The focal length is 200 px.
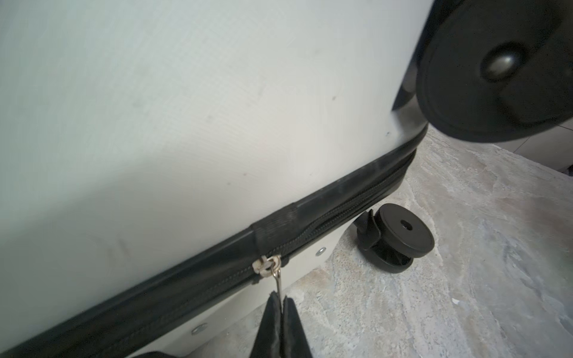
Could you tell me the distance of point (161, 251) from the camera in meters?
0.066

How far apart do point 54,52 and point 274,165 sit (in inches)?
2.09

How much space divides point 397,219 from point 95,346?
0.235m

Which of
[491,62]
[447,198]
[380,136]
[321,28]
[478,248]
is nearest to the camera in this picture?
[321,28]

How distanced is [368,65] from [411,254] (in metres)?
0.189

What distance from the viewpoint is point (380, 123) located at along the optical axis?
0.090 meters

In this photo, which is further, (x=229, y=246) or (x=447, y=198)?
(x=447, y=198)

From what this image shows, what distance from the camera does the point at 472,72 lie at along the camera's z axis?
74 mm

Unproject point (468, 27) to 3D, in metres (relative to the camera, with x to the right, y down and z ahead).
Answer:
(0.066, -0.053, 0.069)

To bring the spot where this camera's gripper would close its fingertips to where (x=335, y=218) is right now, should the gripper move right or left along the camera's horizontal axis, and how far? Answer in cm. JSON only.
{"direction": "right", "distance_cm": 3.4}

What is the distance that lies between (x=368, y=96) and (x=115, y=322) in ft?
0.375

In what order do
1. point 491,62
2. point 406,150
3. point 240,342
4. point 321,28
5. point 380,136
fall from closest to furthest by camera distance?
point 321,28 → point 491,62 → point 380,136 → point 406,150 → point 240,342

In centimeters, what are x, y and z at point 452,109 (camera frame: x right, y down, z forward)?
(7.3, -3.1, 8.4)

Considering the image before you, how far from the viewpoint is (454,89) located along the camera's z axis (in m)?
0.080

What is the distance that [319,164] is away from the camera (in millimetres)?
84

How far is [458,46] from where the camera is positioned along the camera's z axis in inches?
2.88

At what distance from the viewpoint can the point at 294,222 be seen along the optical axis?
9.2 centimetres

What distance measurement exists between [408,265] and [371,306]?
2.24 inches

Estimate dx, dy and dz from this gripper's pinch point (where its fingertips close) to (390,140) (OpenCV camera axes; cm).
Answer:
(6.1, -7.5, 1.2)

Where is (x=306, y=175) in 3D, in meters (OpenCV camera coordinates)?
(0.012, -0.005, 0.084)

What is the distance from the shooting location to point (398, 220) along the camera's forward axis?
0.207 metres

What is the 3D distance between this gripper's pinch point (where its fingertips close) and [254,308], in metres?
0.100

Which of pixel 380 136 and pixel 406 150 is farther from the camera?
pixel 406 150

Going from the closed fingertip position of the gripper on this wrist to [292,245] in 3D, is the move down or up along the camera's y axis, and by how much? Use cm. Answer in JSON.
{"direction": "up", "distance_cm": 2.5}

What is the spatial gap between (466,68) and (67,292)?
148mm

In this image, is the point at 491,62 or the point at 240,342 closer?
the point at 491,62

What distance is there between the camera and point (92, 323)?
0.206 ft
